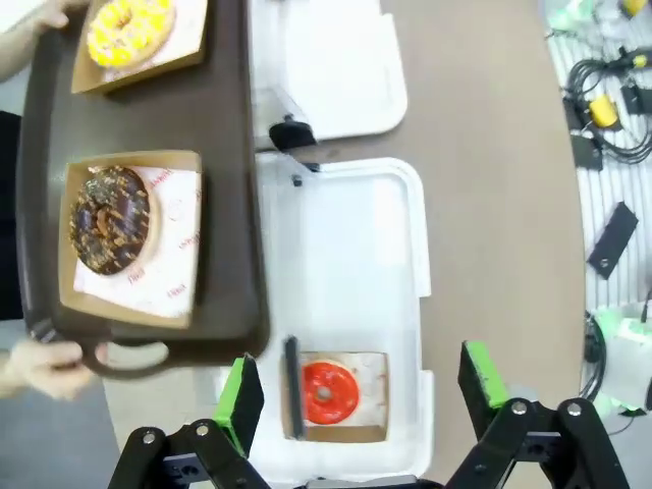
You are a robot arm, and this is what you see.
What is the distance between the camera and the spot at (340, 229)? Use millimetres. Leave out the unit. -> 481
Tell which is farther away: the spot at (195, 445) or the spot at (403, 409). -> spot at (403, 409)
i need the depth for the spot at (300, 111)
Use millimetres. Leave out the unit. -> 488
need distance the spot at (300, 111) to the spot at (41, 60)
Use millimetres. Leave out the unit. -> 367
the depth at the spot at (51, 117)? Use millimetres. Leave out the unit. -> 320
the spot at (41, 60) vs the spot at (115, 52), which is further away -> spot at (41, 60)
